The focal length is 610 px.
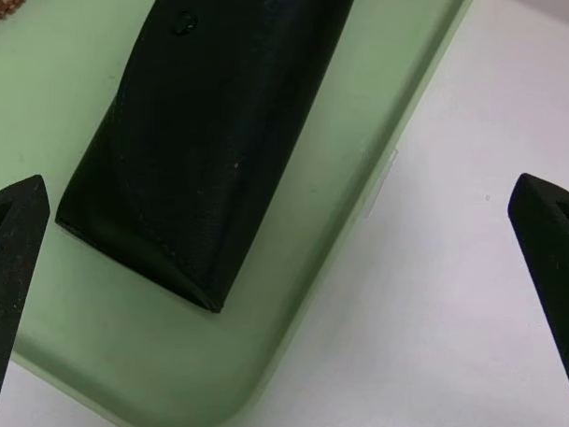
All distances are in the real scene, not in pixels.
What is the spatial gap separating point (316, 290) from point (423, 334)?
1.70 inches

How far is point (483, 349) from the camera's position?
22.8 cm

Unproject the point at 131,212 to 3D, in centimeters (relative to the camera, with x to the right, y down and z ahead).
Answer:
(-5.1, 0.0, 19.7)

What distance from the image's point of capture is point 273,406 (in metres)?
0.22

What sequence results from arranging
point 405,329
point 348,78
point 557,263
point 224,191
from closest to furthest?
point 557,263 < point 224,191 < point 405,329 < point 348,78

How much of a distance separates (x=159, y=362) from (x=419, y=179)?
0.12 m

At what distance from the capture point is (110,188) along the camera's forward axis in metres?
0.20

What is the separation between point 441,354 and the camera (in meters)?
0.23

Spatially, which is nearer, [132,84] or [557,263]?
[557,263]

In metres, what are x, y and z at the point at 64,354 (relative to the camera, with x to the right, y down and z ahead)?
(-0.080, 0.052, 0.214)

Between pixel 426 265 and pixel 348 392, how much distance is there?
56 millimetres

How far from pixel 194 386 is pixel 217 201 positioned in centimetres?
7.0

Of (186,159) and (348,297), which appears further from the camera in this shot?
(348,297)

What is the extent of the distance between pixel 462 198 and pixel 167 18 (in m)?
0.13

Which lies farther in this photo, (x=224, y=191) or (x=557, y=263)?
(x=224, y=191)

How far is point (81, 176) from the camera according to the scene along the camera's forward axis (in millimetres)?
215

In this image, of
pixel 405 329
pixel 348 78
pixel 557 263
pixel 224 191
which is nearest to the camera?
pixel 557 263

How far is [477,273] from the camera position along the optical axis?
0.23 metres

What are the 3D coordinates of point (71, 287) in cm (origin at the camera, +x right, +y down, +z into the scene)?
(-8.0, 2.8, 22.0)

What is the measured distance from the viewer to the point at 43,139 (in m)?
0.23

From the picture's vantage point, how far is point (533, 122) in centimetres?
25.2

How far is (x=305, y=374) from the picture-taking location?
0.22 m

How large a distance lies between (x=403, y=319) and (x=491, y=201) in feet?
0.19
